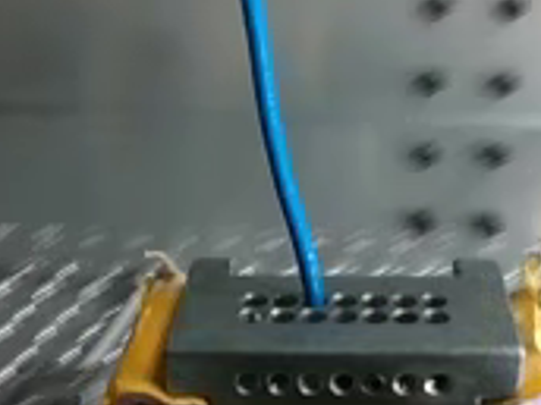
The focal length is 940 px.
The z-distance from the camera to the surface at (413, 268) is 42.0cm.
Relative to the camera, the surface at (347, 215) sits at a depth of 41.6cm.
The estimated depth of the surface at (48, 268) from the camera is 43.4cm.
The surface at (457, 171) lies at roughly 40.7cm from the camera.
